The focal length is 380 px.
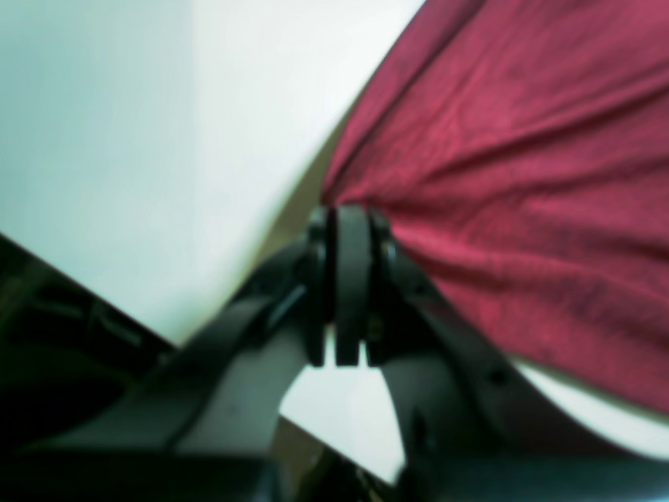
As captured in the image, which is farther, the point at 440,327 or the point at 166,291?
the point at 166,291

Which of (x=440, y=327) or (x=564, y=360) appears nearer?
(x=440, y=327)

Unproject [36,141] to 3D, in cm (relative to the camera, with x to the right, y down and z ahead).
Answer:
(-12.4, -4.6, 15.9)

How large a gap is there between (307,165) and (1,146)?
0.126 meters

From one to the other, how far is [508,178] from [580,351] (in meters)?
0.093

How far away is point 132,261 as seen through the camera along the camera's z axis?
0.159 m

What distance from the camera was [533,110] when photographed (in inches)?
7.35

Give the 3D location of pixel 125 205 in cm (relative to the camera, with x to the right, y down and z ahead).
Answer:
(-8.8, -1.9, 16.1)

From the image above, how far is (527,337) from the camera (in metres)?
0.181

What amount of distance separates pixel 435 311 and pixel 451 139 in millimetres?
123

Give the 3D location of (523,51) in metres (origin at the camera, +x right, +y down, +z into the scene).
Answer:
(0.096, -0.101, 0.190)

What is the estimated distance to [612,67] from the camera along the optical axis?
0.194 m

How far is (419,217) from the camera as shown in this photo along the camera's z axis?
0.576 feet

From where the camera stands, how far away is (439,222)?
0.585ft

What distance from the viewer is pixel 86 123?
6.38 inches

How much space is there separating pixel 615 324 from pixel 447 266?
0.095 metres

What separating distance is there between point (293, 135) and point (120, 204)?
0.080m

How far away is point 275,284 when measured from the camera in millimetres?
87

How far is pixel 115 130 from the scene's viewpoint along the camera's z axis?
16.3 centimetres

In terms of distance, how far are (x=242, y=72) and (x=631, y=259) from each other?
0.211m
